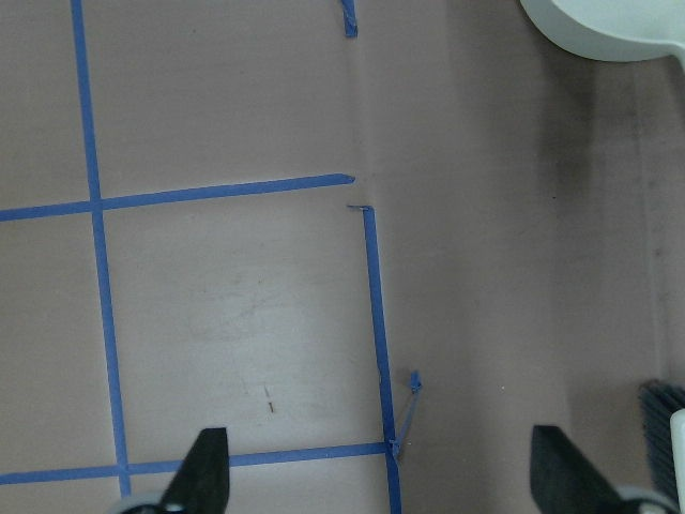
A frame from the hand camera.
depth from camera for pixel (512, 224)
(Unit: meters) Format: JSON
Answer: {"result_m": 0.432}
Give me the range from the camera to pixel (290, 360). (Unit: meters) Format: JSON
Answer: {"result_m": 0.441}
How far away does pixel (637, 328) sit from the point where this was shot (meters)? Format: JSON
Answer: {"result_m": 0.429}
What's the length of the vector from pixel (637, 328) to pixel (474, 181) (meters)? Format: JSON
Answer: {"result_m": 0.190}
